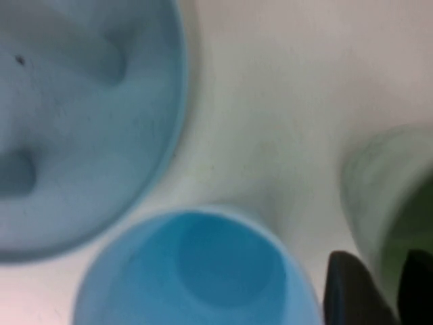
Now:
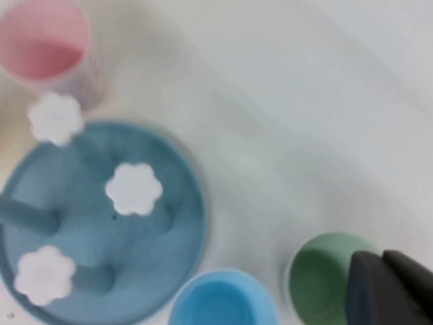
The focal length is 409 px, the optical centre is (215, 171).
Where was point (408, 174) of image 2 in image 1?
out of view
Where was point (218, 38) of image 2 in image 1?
out of view
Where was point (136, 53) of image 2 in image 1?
out of view
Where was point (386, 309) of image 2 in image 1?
on the gripper
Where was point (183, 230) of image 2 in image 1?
[145, 82]
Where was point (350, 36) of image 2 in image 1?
out of view
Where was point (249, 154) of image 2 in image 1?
out of view
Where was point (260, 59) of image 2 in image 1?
out of view
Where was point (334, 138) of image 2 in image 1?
out of view
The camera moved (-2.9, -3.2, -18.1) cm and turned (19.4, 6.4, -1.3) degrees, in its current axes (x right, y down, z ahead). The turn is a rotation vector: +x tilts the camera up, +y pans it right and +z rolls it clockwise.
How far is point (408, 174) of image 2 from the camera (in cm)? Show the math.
Same point in image 1: out of view, so can't triangulate
Depth by eye: about 43.0 cm
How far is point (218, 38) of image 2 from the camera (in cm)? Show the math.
Same point in image 1: out of view, so can't triangulate
Depth by eye: about 45.6 cm
